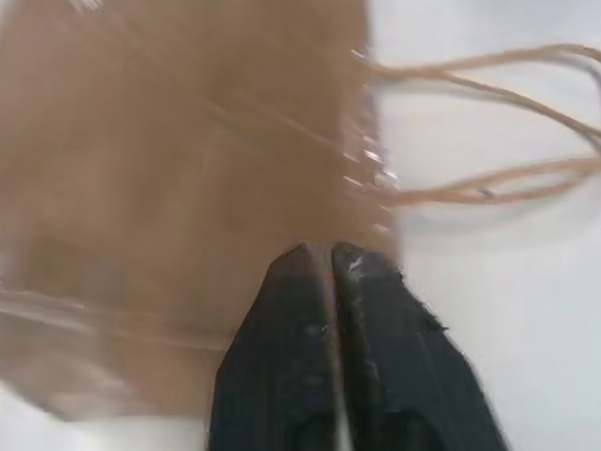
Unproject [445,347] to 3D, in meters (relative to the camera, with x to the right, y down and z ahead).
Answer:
(0.020, 0.017, 0.068)

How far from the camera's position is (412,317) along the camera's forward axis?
7.2 cm

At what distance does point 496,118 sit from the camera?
7.55 inches

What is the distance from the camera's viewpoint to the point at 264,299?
0.076 meters

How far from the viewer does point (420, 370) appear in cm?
6.4

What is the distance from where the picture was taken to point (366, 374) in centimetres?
6.4

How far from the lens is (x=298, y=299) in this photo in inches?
2.92

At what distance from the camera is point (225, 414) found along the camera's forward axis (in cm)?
6.1

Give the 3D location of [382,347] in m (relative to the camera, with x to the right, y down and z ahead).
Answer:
(0.011, 0.016, 0.066)

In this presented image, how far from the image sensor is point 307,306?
73mm

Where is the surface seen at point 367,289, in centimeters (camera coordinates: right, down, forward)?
(1.0, 1.0, 7.6)

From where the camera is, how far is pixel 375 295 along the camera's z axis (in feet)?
0.246
